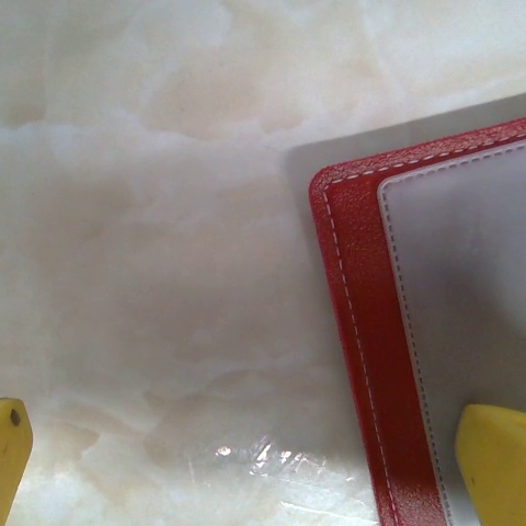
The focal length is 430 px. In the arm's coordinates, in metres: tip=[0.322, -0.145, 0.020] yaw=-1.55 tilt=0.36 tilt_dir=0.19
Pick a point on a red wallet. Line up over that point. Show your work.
Red wallet: at (459, 240)
Where the gripper would land: (245, 406)
Gap right in the picture ≈ 0.045 m
Gap up in the picture ≈ 0.040 m
Picture right, in the arm's axes = (cos(yaw), sin(yaw)) = (cos(-1.55), sin(-1.55)) = (0.021, -1.000)
Picture up, in the arm's axes = (-sin(yaw), cos(yaw)) = (1.000, 0.021)
Move = gap right × picture right + gap up × picture up = 0.045 × (0.021, -1.000) + 0.040 × (1.000, 0.021) = (0.041, -0.044) m
New position = tip + move = (0.322, -0.145) + (0.041, -0.044) = (0.363, -0.189) m
Distance to move = √(0.041² + (-0.044)²) = 0.060 m
Lined up already (within 0.02 m)? 0.060 ≥ 0.02, so no
